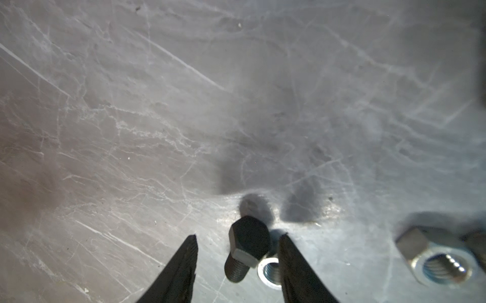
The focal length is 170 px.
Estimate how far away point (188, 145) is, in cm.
11.4
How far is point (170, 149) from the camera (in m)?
0.12
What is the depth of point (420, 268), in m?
0.08
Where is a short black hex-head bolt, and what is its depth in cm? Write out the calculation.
Position in the image: (250, 242)
Opposite edges: (230, 247), (267, 252)
Size in the image = sqrt((267 - 230)^2 + (252 - 247)^2) = 37 px
Physical size: about 2.2 cm
Depth = focal length * physical size / size in the image = 170 * 2.2 / 37 = 10.1 cm
